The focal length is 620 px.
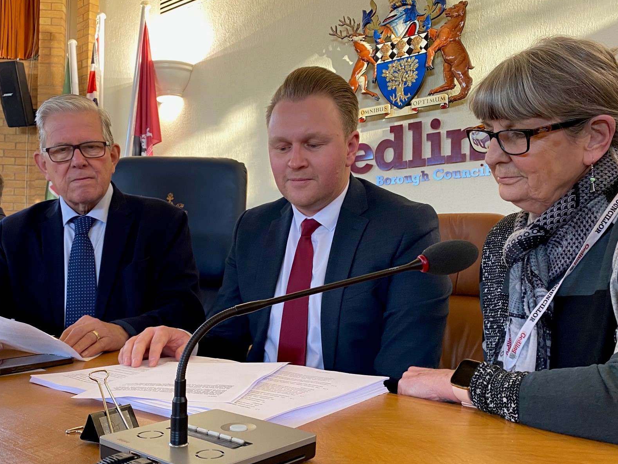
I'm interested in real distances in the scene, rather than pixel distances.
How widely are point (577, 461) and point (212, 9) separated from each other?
534cm

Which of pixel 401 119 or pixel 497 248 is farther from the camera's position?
pixel 401 119

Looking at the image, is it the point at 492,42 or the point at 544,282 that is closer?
the point at 544,282

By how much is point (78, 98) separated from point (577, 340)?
1712mm

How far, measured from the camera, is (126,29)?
623cm

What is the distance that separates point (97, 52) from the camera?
243 inches

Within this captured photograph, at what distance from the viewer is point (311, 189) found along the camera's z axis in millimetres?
1675

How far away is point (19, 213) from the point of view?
81.1 inches

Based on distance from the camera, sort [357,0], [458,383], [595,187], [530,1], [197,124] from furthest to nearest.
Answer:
[197,124] > [357,0] > [530,1] > [595,187] > [458,383]

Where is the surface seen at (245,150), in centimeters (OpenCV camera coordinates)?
(-52, -67, 511)

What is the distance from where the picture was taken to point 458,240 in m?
0.93

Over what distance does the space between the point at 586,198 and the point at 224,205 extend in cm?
155

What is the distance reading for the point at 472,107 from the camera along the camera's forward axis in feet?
4.54

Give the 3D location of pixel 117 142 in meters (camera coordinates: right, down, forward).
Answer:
(-1.93, -0.90, 6.25)

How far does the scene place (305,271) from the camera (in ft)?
5.48

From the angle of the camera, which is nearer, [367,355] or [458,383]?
[458,383]

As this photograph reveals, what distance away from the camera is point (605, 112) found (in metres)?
1.27

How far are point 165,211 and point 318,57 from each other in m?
2.75

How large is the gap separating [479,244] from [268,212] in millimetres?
790

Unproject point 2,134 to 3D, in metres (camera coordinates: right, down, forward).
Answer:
(-3.49, -1.11, 7.04)

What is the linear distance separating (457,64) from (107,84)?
3.99 meters

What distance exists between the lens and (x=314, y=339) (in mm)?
1649

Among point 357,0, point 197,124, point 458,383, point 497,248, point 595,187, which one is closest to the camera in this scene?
point 458,383
